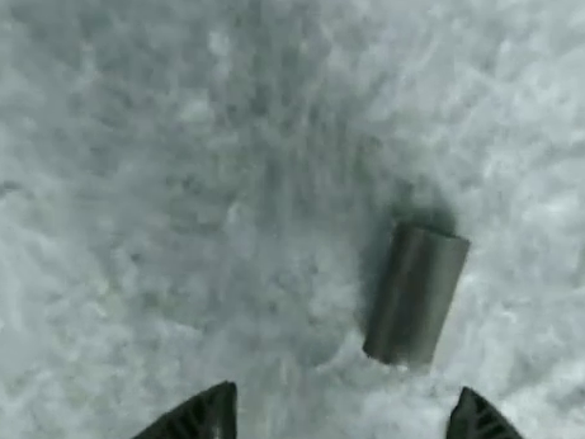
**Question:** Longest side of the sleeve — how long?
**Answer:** 34 mm

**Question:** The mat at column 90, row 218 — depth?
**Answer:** 151 mm

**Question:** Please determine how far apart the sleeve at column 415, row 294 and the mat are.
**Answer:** 86 mm

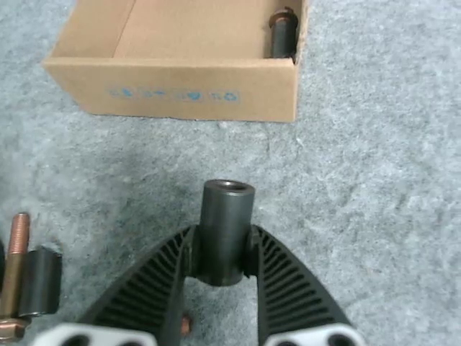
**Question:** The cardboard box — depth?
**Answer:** 197 mm

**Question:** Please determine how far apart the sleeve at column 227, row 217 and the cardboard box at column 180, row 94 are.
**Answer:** 108 mm

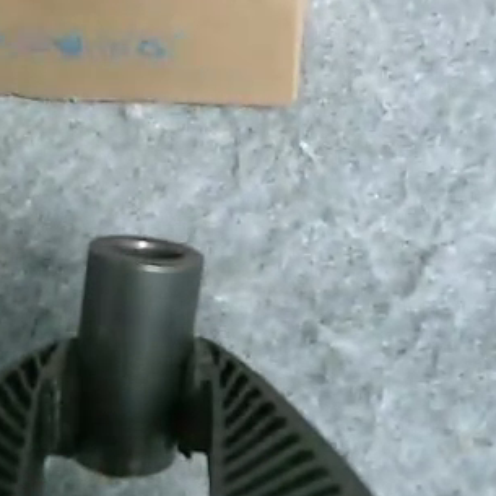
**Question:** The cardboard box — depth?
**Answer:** 193 mm

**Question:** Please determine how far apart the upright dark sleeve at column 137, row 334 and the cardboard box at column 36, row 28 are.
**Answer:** 106 mm

